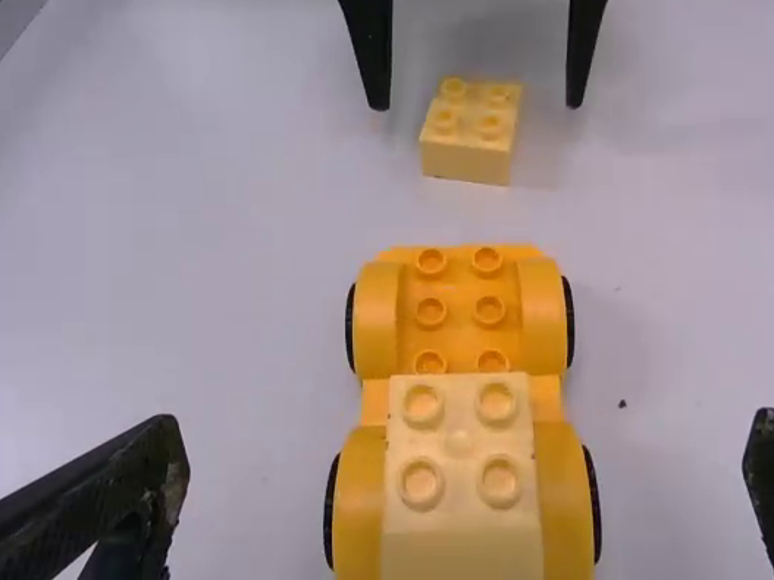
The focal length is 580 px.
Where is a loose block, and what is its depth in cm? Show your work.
Location: (472, 132)
Endpoints: (462, 179), (475, 80)
Apparent span = sqrt((475 - 462)^2 + (179 - 80)^2) = 100 px
Real span: about 3.7 cm
Distance = focal length * real span / apparent span = 580 * 3.7 / 100 = 21.5 cm
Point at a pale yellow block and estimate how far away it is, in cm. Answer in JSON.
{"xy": [461, 463], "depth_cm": 11.8}
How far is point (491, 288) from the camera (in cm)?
16.2
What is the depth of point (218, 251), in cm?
19.6
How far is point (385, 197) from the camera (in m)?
0.208
